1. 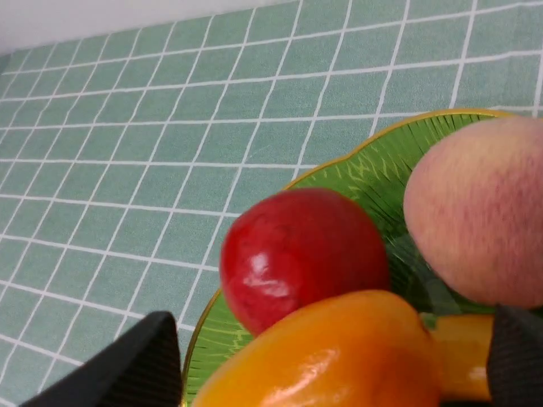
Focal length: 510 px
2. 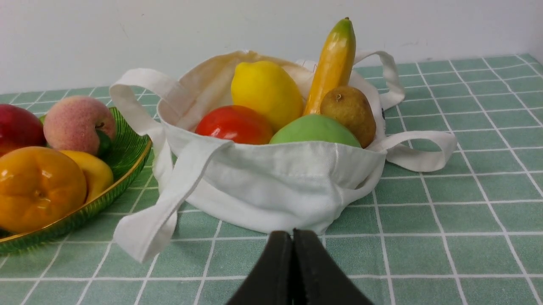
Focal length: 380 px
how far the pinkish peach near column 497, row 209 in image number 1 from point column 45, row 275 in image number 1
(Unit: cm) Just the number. 36.7
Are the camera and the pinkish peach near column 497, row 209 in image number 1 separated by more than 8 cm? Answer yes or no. Yes
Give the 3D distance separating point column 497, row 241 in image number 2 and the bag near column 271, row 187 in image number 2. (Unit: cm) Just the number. 18.3
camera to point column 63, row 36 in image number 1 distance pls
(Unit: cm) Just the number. 61.3
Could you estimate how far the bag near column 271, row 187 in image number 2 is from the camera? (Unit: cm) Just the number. 28.4
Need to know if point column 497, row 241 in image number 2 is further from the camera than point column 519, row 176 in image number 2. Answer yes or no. No
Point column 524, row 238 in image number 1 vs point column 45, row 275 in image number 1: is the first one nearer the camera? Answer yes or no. Yes
